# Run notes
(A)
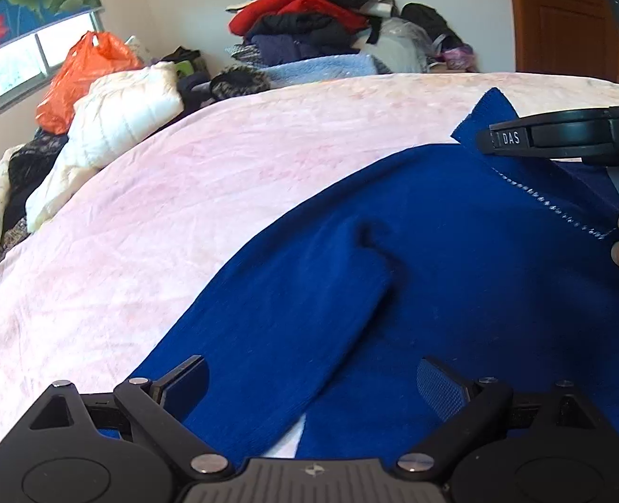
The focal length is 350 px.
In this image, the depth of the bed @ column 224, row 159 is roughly 46.9 cm.
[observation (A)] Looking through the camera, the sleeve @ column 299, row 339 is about 21.5 cm away.
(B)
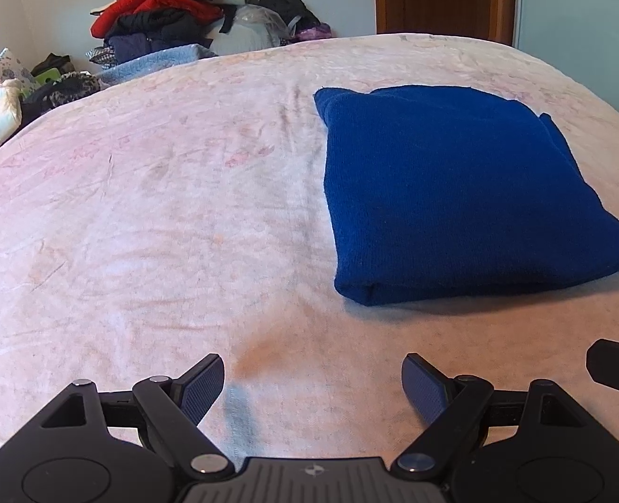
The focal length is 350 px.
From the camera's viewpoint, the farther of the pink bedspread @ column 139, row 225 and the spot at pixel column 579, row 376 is the pink bedspread @ column 139, row 225.
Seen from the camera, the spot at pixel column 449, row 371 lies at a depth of 15.5 cm.
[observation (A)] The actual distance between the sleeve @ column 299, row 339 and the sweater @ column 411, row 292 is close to 7.9 cm.
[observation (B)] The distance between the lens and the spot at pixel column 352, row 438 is 13.7 cm.
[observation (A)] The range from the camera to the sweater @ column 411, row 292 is 22.5 cm.
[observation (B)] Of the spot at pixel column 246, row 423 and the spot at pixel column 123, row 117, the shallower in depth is the spot at pixel column 246, row 423.
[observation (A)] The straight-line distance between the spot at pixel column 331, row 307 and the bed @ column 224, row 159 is 33.1 cm.
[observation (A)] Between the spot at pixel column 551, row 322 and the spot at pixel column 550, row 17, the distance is 250.0 cm.
